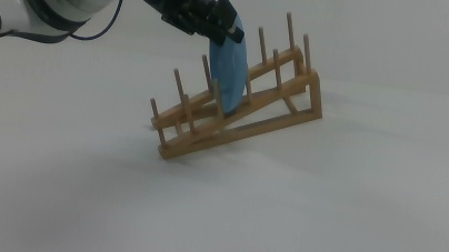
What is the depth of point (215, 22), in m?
1.030
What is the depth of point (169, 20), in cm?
107.9
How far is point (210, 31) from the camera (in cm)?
108.9
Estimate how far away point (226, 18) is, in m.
1.008
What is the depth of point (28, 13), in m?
0.870
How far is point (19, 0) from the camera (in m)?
0.867
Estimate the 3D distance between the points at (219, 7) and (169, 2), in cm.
7.3
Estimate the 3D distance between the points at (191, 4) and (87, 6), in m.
0.195
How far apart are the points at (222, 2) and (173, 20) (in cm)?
11.5
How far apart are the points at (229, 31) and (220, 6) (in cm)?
7.0
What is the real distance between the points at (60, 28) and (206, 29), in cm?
26.6
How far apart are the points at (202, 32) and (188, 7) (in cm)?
7.3
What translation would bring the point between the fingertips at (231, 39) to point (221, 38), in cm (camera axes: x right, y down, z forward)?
-1.6, -0.3, 1.3
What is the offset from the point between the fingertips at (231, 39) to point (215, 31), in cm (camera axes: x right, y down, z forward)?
-2.7, -1.3, 0.4
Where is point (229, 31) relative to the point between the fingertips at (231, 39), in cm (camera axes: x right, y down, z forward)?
-0.3, -0.9, -3.9
